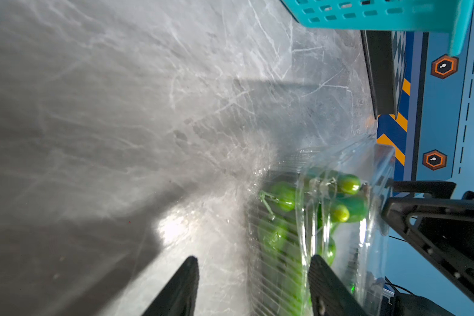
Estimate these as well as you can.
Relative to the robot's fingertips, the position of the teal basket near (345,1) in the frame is higher.
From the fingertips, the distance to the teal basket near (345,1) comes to 6.1 inches.
